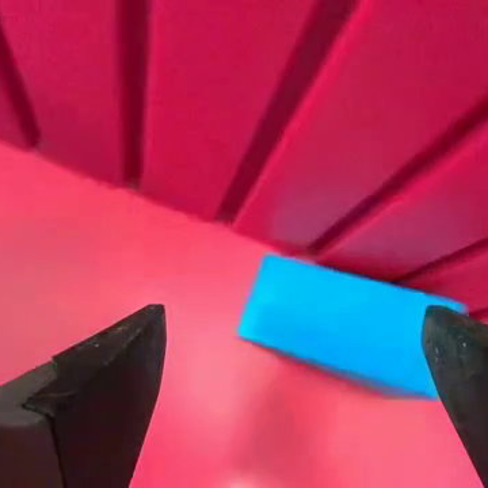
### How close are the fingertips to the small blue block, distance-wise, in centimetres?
3.3

